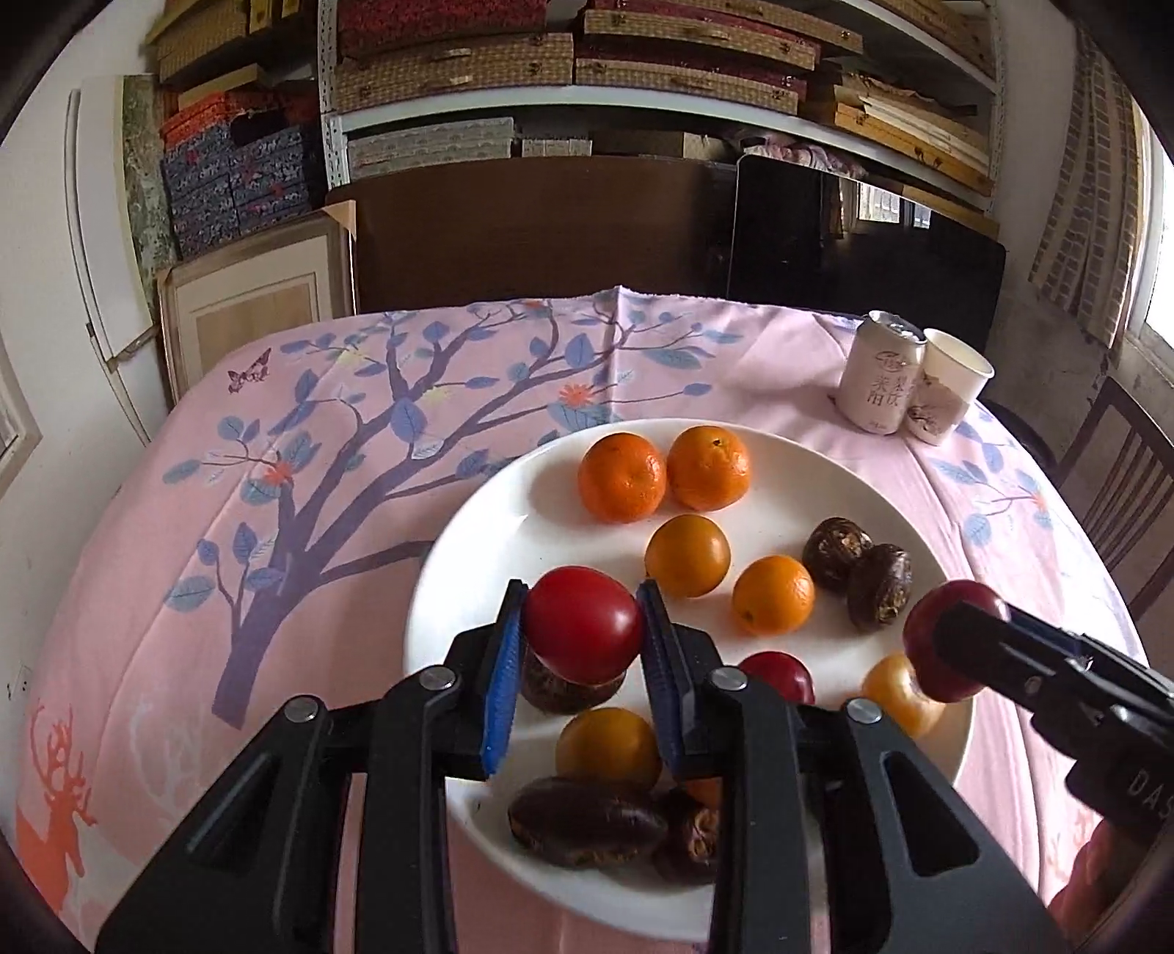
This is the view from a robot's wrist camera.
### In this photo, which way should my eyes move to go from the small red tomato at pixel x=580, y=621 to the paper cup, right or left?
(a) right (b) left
a

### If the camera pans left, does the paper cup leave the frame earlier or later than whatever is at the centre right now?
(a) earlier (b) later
a

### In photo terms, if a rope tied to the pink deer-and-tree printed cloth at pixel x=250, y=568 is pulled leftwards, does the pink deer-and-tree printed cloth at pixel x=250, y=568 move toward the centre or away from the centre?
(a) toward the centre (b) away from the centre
b

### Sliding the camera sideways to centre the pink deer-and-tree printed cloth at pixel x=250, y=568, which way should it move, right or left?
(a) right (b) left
b

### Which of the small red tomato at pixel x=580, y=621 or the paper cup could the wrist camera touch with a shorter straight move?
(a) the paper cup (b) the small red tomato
b

